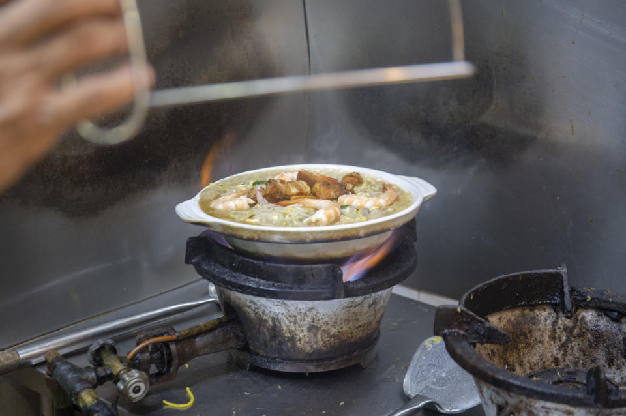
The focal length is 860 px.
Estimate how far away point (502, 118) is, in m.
0.951
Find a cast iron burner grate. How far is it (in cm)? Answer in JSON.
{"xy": [297, 274], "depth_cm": 78.7}
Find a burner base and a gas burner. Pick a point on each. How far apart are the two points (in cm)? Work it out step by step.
Burner base: pixel (307, 364), depth: about 84.5 cm
Gas burner: pixel (301, 305), depth: about 81.2 cm
Difference in the image plane: about 6.2 cm
Depth difference = 84.5 - 81.2 = 3.3 cm
Straight-line distance = sqrt(difference in the image plane^2 + depth difference^2) = sqrt(6.2^2 + 3.3^2) = 7.0 cm
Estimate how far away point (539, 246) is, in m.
0.946
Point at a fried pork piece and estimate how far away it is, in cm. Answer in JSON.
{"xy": [284, 190], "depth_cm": 86.2}
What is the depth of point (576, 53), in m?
0.870
